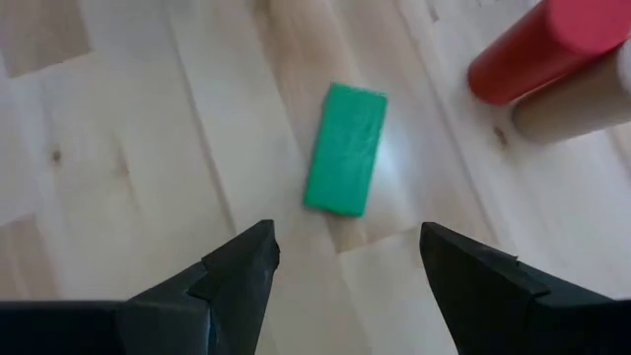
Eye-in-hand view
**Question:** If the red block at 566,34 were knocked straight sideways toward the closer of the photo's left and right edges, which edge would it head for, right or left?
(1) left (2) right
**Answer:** 2

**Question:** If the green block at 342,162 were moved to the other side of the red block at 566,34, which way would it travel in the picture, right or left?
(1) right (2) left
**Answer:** 1

